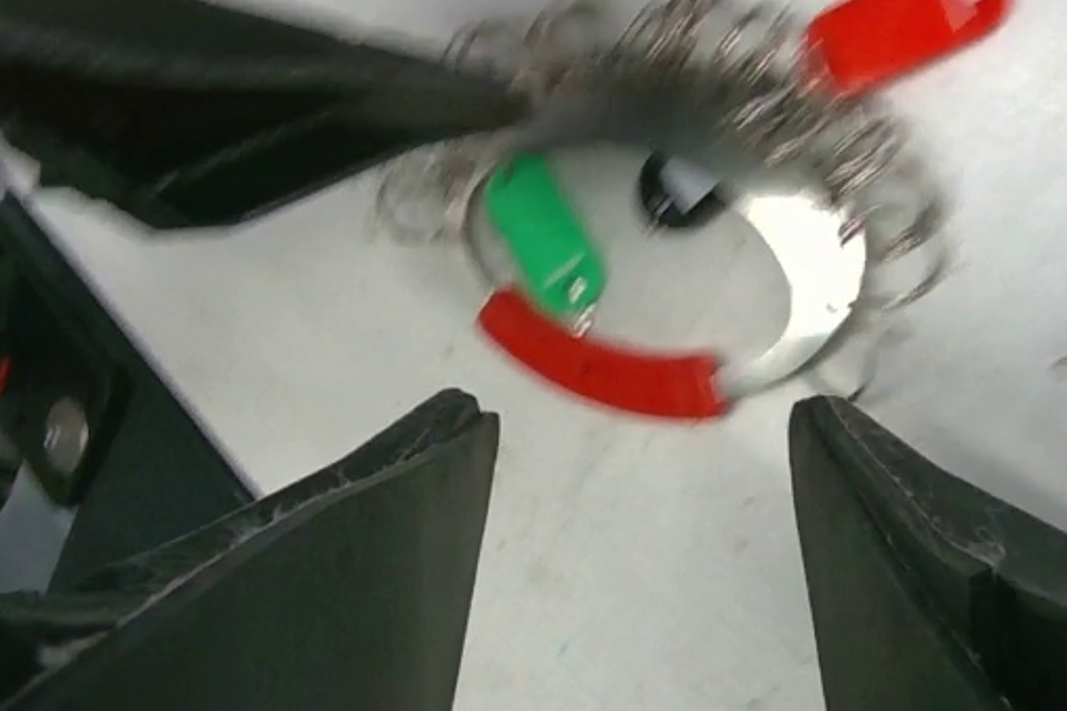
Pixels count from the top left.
- Suppose you tipped the photo onto its side so its top edge faced right. Which of the green key at 529,211 or the red key at 927,11 would sit nearer the left edge?
- The green key
- Suppose you tipped the photo onto its side so its top edge faced right. Which of the red key at 927,11 or the green key at 529,211 would sit nearer the right edge?
- The red key
- Suppose a detector swapped the horizontal pixel positions of the red key at 927,11 and the green key at 529,211, with x growing rightward. Would the x-value it gives the red key at 927,11 be too small or too large?
- Too small
- To slide the red key at 927,11 toward the centre of the photo, which side of it should you push on, right or left?
- Right
